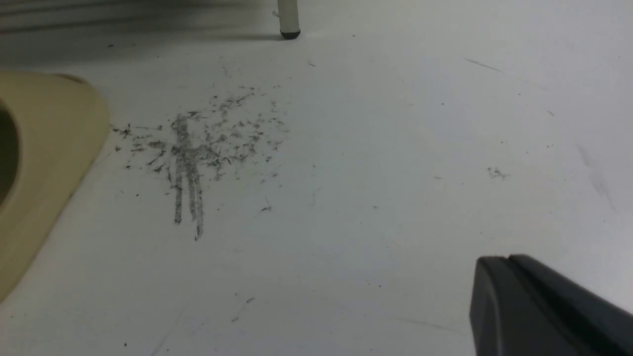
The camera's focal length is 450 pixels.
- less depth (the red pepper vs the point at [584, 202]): not in the image
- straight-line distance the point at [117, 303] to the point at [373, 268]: 152 mm
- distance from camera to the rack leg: 480 mm
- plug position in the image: not in this picture
